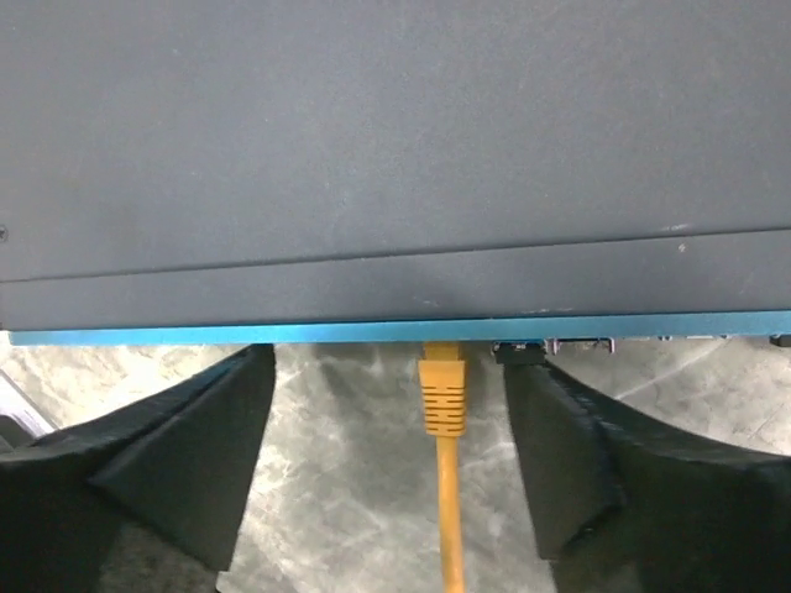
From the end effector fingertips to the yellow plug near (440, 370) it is 2.0 cm.
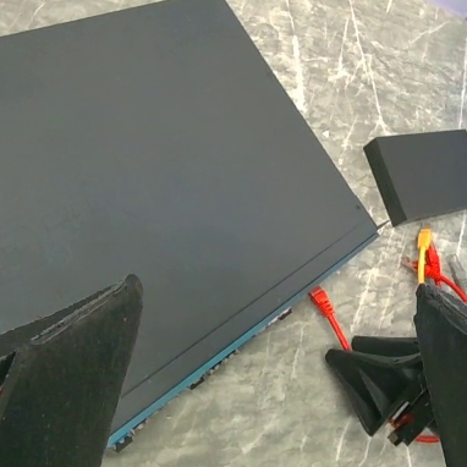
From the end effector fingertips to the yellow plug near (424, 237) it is 41.3 cm.
